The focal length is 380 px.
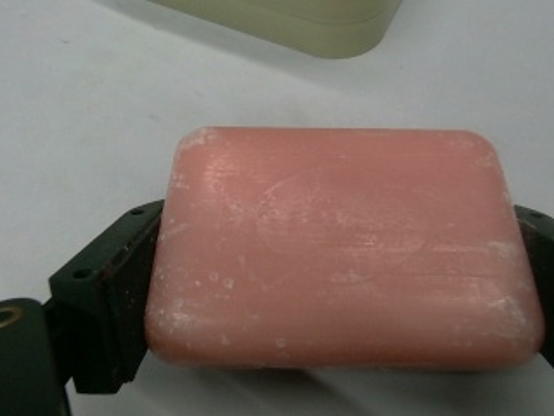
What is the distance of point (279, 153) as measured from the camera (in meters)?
0.08

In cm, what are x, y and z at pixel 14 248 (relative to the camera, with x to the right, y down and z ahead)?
(-7.4, 1.1, 11.0)

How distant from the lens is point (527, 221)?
0.08m

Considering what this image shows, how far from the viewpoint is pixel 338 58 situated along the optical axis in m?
0.14

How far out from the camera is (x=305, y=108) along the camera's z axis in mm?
128

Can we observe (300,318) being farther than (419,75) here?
No

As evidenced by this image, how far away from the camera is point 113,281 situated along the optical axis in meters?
0.07

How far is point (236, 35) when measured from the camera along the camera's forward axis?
0.474 feet

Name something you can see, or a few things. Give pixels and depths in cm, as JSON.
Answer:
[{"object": "pink soap bar", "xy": [343, 248], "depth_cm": 6.9}]

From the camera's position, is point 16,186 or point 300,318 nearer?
point 300,318

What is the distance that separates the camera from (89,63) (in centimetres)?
14.1

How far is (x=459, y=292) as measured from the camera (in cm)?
6.4

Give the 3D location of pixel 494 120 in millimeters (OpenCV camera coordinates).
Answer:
(73, -30, 122)

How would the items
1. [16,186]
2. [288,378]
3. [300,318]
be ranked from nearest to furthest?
[300,318] → [288,378] → [16,186]

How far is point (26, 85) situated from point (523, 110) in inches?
6.84

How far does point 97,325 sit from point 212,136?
4.3cm

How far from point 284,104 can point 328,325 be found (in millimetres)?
86

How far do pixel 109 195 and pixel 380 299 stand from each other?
8.8 centimetres
